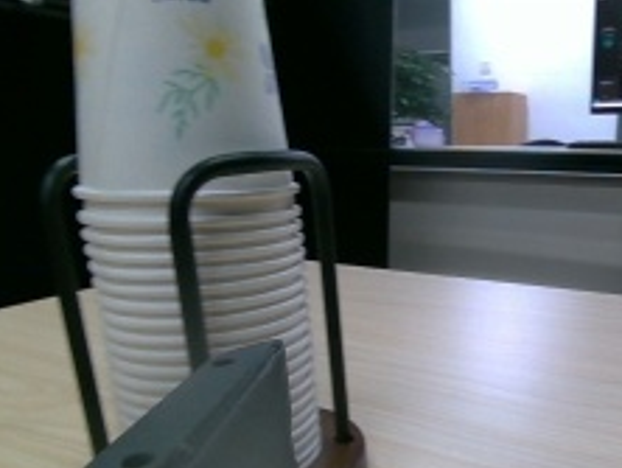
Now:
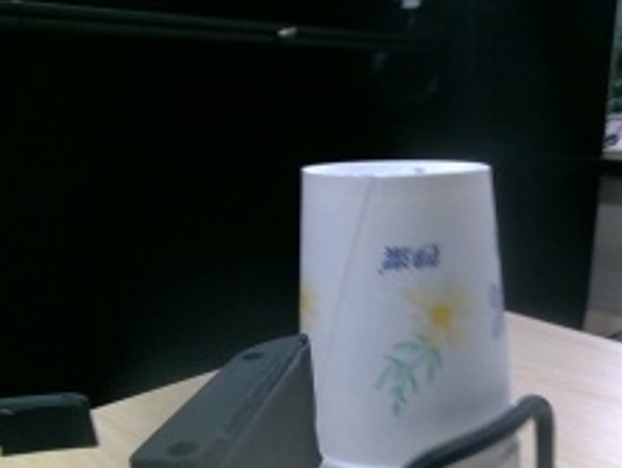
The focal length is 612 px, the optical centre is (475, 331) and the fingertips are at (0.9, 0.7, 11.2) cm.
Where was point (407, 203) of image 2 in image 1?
out of view
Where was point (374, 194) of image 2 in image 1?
out of view
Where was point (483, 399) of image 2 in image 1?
[260, 140]
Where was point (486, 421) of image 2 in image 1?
[263, 149]
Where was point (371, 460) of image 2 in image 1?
[153, 184]
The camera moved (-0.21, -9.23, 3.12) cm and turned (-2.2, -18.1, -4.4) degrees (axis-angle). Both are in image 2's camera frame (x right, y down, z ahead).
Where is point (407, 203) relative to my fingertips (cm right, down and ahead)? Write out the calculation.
Match in image 1: out of view, so can't triangulate
Depth by eye ≈ 15.2 cm
Right of the camera = (x - centre x) × depth / focal length = (407 - 475) × 15.2 / 612 = -1.7 cm
Down from the camera = (y - centre y) × depth / focal length = (203 - 331) × 15.2 / 612 = -3.2 cm
From the fingertips = (right, down, depth) - fingertips = (-1.7, -3.2, 15.2) - (0.9, 0.7, 11.2) = (-2.6, -3.9, 4.0) cm
If I closed now, would that point be between the fingertips? no
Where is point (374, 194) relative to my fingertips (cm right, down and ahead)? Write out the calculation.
Match in image 1: out of view, so can't triangulate
Depth by eye ≈ 15.1 cm
Right of the camera = (x - centre x) × depth / focal length = (374 - 475) × 15.1 / 612 = -2.5 cm
Down from the camera = (y - centre y) × depth / focal length = (194 - 331) × 15.1 / 612 = -3.4 cm
From the fingertips = (right, down, depth) - fingertips = (-2.5, -3.4, 15.1) - (0.9, 0.7, 11.2) = (-3.4, -4.1, 3.9) cm
If I closed now, would that point be between the fingertips? no
